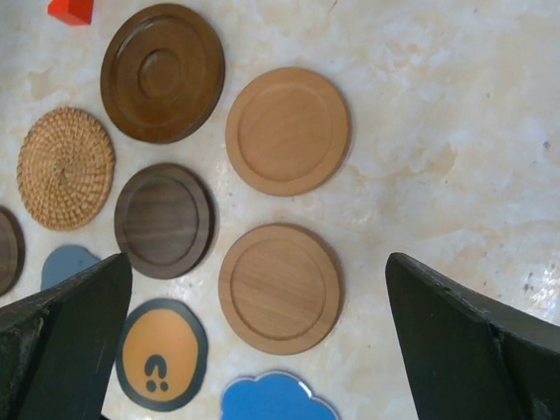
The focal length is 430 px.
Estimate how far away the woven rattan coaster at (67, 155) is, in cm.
37.7
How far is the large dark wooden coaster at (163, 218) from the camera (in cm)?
33.2
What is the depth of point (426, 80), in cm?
27.2
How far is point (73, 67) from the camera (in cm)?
37.6
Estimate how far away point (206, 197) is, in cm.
31.9
